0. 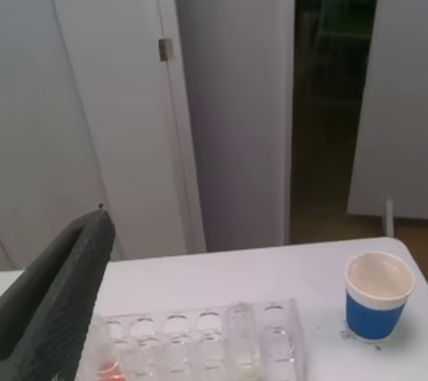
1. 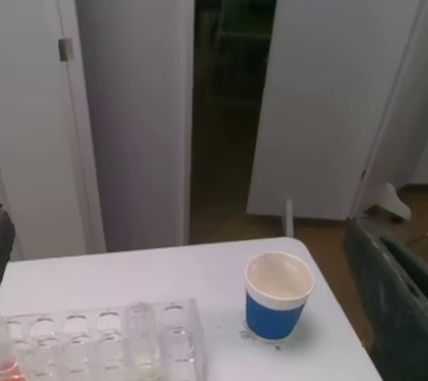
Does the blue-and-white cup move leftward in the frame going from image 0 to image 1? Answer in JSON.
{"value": "yes"}
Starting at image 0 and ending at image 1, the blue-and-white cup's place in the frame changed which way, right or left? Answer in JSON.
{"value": "left"}
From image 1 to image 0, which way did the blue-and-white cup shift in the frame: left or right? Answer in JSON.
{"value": "right"}
